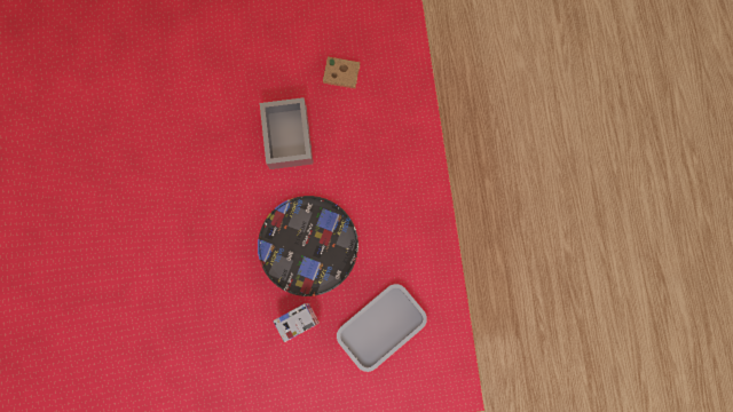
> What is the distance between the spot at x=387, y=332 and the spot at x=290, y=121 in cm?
42.4 cm
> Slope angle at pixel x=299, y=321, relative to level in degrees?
0 degrees
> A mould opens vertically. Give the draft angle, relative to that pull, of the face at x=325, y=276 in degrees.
89 degrees
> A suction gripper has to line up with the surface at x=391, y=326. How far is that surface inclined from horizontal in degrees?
0 degrees
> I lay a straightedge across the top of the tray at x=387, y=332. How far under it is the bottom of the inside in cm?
2.1 cm
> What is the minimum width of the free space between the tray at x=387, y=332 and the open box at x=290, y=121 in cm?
26.5 cm
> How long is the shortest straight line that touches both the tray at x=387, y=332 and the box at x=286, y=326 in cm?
3.6 cm
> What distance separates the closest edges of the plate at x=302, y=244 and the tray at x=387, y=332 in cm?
5.8 cm
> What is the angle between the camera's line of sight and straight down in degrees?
8 degrees
